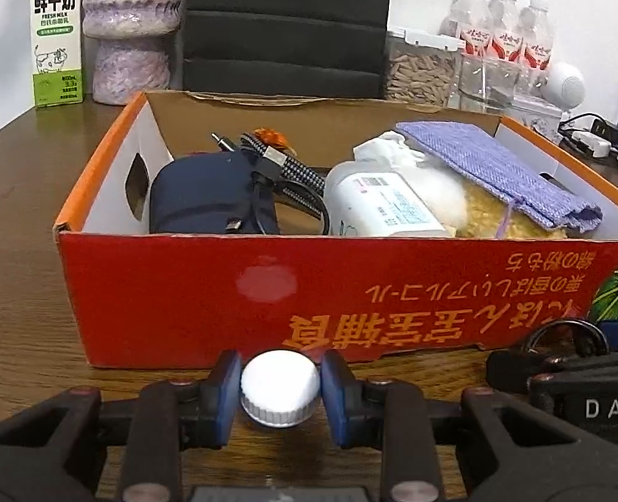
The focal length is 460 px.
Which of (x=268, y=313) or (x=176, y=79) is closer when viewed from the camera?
(x=268, y=313)

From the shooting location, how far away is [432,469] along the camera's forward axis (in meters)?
0.066

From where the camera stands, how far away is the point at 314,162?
1.301 feet

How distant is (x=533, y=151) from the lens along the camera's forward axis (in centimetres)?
35.9

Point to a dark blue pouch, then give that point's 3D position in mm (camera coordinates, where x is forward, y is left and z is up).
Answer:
[207,201], at (236, 53, 26)

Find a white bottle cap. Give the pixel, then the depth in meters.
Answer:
(280,387), 0.127 meters

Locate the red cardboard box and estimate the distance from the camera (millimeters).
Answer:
(195, 305), 171 millimeters

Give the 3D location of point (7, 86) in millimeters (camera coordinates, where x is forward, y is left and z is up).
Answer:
(609, 502, 278)

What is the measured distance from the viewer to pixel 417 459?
0.069 meters

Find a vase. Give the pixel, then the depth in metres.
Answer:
(130,17), 0.484 metres

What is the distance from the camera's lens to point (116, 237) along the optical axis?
14.8cm

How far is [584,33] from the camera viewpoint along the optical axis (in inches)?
25.79

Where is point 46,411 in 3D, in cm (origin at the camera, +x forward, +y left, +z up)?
(7.8, 5.3, -3.3)

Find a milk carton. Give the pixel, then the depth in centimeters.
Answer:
(57, 29), 49.7 centimeters

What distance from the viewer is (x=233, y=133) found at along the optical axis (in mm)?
368

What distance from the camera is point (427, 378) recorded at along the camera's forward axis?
0.682 ft

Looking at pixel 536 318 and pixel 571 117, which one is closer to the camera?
pixel 536 318

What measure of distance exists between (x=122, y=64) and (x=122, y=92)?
38 mm

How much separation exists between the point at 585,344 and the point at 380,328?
118 mm

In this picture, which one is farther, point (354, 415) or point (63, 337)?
point (63, 337)

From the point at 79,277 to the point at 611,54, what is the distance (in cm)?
93.1

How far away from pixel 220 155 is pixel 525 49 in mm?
599
